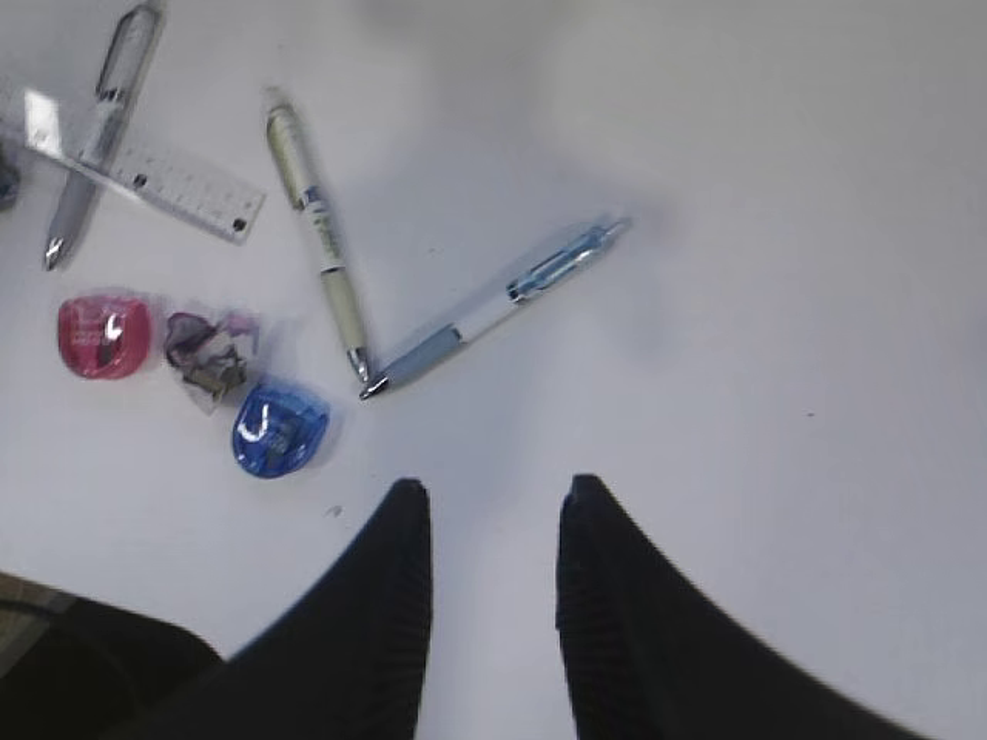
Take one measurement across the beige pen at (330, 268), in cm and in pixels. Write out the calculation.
Actual span ~ 15.1 cm
Opposite edges: (269, 90), (368, 379)
Apparent span = sqrt((368 - 269)**2 + (379 - 90)**2) = 305 px
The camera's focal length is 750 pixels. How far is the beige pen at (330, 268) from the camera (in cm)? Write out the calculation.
Distance from the camera = focal length * actual span / apparent span = 750 * 15.1 / 305 = 37.1 cm
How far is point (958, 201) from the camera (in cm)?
35.3
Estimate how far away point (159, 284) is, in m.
0.37
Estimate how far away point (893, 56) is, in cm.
36.0
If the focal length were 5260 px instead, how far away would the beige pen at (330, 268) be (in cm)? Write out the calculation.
Distance from the camera = focal length * actual span / apparent span = 5260 * 15.1 / 305 = 260.4 cm
